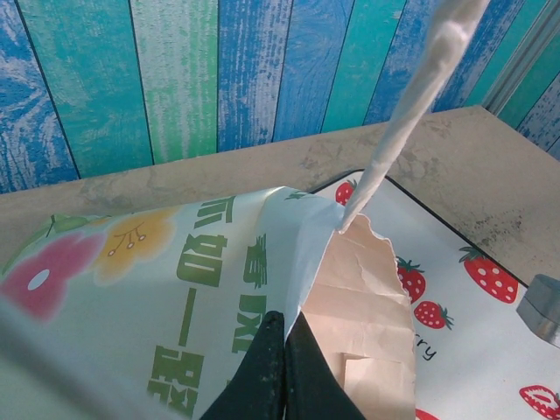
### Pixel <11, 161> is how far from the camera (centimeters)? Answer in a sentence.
In camera coordinates, pixel <11, 161> has a depth of 39.4cm.

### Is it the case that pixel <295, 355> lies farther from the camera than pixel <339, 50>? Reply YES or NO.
NO

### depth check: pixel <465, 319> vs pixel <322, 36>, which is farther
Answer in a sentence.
Of the two, pixel <465, 319> and pixel <322, 36>, the farther is pixel <322, 36>.

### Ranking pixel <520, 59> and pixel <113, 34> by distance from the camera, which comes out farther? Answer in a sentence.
Between pixel <520, 59> and pixel <113, 34>, the object deeper in the scene is pixel <520, 59>.

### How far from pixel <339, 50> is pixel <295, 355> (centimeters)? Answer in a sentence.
The distance of pixel <295, 355> from pixel <339, 50> is about 51.4cm.

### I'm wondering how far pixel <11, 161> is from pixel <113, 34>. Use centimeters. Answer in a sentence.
Measured in 3D, the distance from pixel <113, 34> to pixel <11, 161> is 19.2cm.

